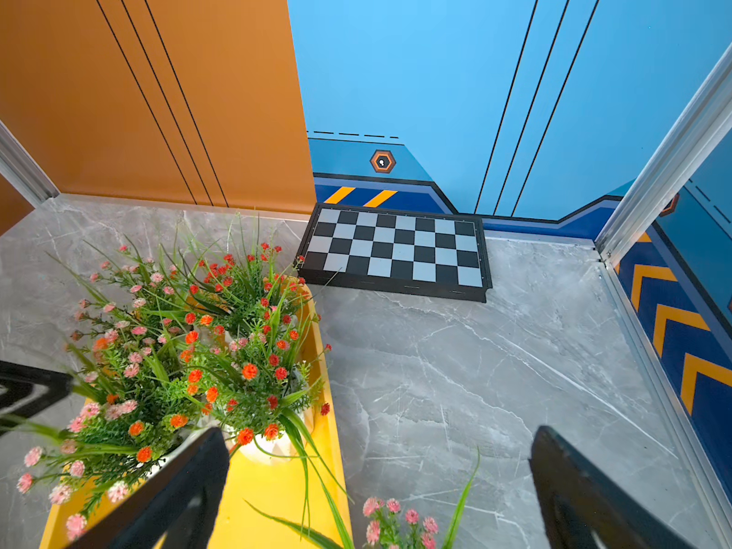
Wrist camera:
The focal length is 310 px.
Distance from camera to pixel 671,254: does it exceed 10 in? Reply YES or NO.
YES.
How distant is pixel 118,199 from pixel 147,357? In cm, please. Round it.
57 cm.
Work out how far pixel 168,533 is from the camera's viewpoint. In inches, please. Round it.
3 in.
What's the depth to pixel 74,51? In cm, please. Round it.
49 cm.
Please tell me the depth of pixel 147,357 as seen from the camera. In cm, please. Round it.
28 cm.
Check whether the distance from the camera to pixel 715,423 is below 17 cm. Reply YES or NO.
NO.
